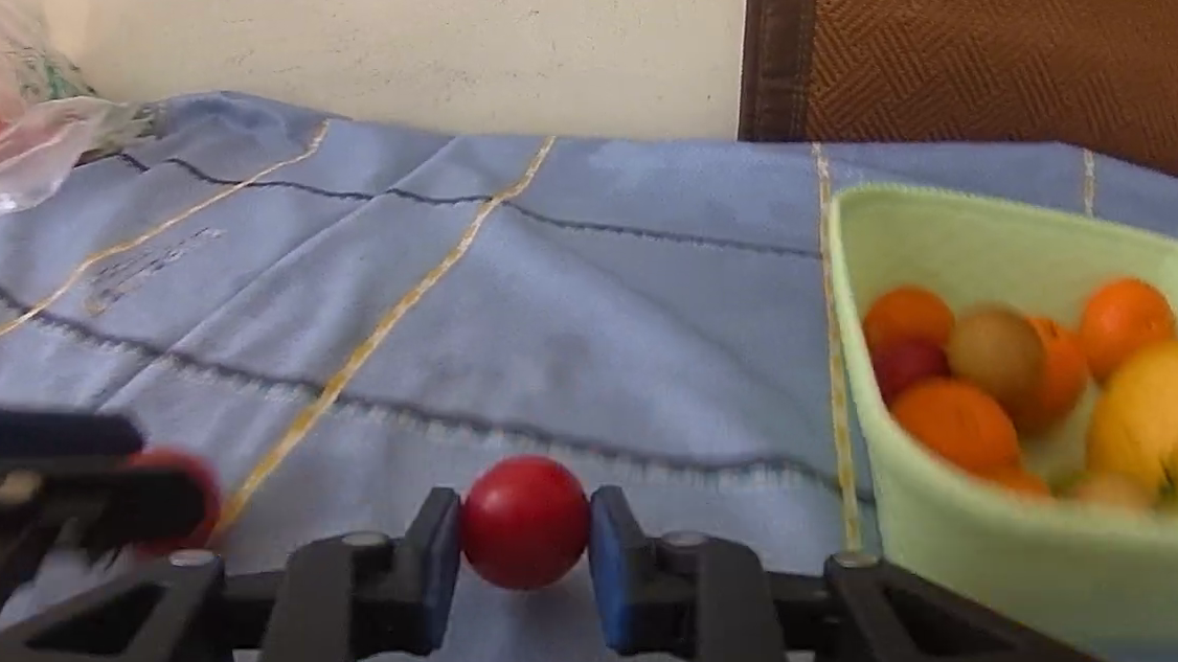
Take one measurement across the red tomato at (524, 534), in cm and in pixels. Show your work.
True size ~ 2.5 cm
Opposite edges: (524, 455), (524, 590)
Apparent size = 590 - 455 = 135 px
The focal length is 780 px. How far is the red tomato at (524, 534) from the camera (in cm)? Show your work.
Distance = focal length * true size / apparent size = 780 * 2.5 / 135 = 14.4 cm
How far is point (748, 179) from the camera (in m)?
0.37
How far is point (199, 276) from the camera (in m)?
0.31
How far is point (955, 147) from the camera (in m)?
0.36
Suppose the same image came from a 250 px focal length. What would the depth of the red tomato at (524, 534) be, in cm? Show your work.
Distance = focal length * true size / apparent size = 250 * 2.5 / 135 = 4.6 cm
